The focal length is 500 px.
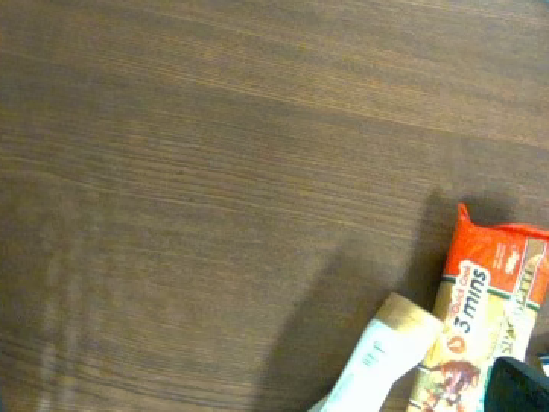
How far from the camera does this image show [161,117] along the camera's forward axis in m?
0.433

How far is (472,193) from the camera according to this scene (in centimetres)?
46.2

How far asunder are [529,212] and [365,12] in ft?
0.788

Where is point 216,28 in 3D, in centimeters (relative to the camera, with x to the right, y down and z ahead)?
(-5.4, -16.3, 45.2)

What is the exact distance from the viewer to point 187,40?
1.466 feet

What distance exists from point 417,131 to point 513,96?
103 mm

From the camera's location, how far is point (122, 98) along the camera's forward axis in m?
0.431

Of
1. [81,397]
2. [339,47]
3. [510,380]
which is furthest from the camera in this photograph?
[339,47]

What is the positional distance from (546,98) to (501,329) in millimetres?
233

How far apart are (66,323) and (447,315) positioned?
1.025 ft

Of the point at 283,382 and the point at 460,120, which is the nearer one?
the point at 283,382

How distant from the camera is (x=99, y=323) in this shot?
400mm

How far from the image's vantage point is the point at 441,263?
448 millimetres

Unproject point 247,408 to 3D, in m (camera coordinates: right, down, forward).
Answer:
(-0.023, 0.168, 0.406)

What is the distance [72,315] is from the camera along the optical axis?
39.8 centimetres

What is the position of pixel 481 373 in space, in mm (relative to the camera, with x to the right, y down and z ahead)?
(163, 132, 395)

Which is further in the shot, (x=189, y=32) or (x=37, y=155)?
(x=189, y=32)

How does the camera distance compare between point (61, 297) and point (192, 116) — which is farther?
point (192, 116)

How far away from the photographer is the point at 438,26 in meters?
0.482

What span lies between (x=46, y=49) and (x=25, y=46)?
19mm

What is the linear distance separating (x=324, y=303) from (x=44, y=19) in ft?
1.161

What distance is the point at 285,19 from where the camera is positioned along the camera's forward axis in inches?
18.20

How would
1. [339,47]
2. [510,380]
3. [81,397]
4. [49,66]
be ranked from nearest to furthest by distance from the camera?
[510,380], [81,397], [49,66], [339,47]
